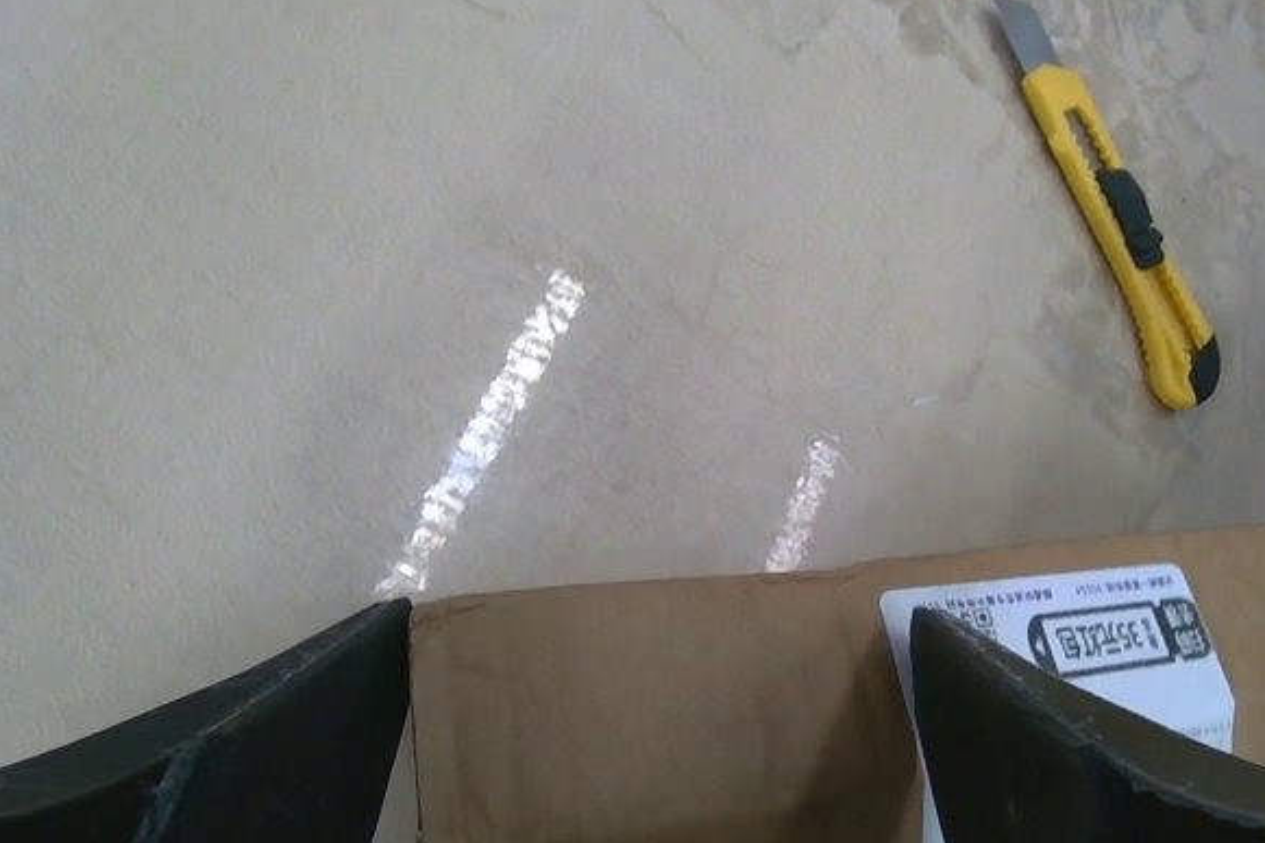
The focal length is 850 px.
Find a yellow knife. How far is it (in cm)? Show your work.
Location: (1170, 325)
Opposite edges: (1028, 5), (1200, 401)
Apparent size = sqrt((1200 - 1028)^2 + (401 - 5)^2) = 432 px
Physical size: about 15.1 cm
Distance from the camera = focal length * physical size / apparent size = 850 * 15.1 / 432 = 29.7 cm
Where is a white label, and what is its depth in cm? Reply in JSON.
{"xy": [1122, 632], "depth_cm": 17.1}
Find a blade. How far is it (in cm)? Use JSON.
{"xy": [1026, 33], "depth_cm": 29.4}
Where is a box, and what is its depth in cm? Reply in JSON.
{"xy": [673, 778], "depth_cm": 13.6}
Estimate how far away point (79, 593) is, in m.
0.177
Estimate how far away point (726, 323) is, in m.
0.241
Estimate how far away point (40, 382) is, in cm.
18.1
